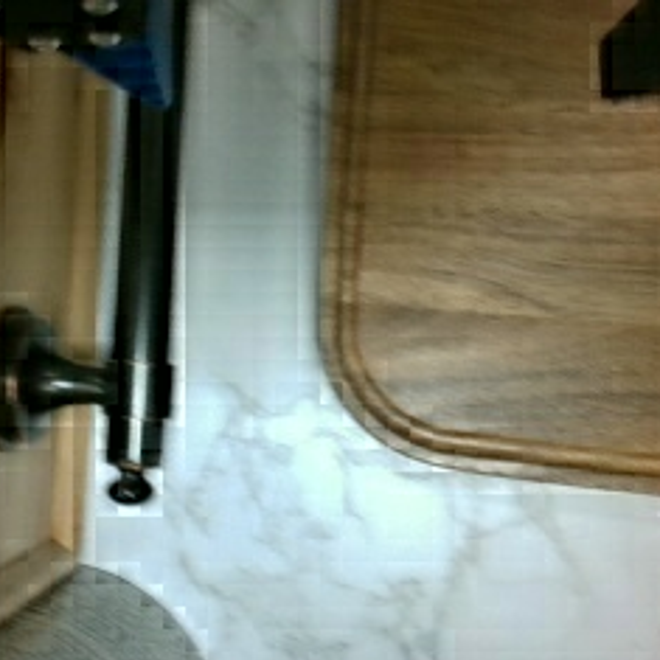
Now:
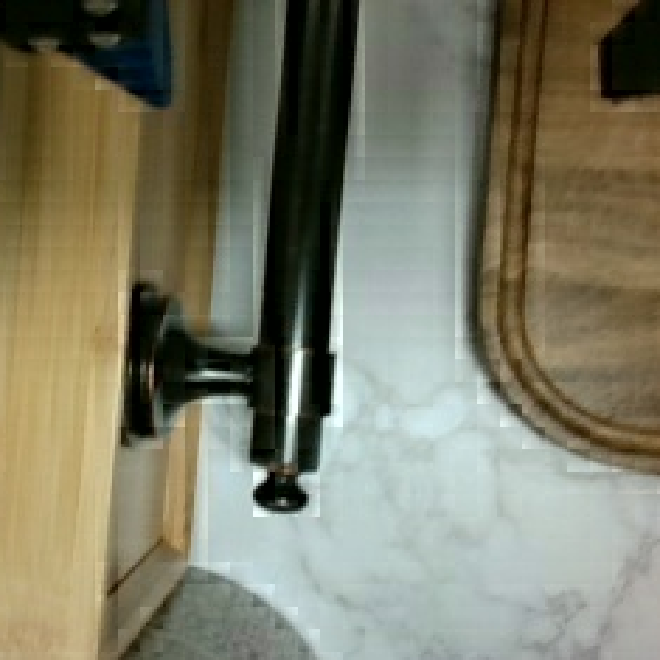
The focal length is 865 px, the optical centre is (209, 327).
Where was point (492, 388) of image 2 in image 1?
[337, 399]
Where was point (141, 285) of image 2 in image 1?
[10, 308]
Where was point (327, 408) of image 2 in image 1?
[166, 412]
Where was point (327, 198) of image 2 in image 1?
[162, 235]
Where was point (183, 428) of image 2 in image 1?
[70, 438]
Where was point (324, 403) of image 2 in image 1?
[163, 407]
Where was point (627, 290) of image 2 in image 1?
[444, 311]
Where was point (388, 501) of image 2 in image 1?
[254, 501]
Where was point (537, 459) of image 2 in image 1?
[377, 461]
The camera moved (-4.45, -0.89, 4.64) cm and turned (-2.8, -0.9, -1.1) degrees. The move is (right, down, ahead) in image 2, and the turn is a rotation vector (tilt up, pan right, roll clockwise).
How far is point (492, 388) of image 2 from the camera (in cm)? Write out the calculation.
Match in image 1: (337, 399)
Lens distortion: small
With the camera's turn undone = (337, 399) rotated by (2.8, 0.9, 1.1) degrees = (350, 359)
Disparity in x = 350 - 492 = -142 px
Pixels from centre = 350 - 209 = 141 px
Depth = (focal length * move right - pixels from centre * move ahead) / disparity = (865 * (-4.45) - 141 * 4.64) / (-142) = (-3849.25 - 654.24) / (-142) = -4503.49 / (-142) = 31.7 cm
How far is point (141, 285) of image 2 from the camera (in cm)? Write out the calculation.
Match in image 1: (10, 308)
Lens distortion: small
With the camera's turn undone = (10, 308) rotated by (2.8, 0.9, 1.1) degrees = (25, 262)
Disparity in x = 25 - 141 = -116 px
Pixels from centre = 25 - 209 = -184 px
Depth = (focal length * move right - pixels from centre * move ahead) / disparity = (865 * (-4.45) - (-184) * 4.64) / (-116) = (-3849.25 - (-853.76)) / (-116) = -2995.49 / (-116) = 25.8 cm
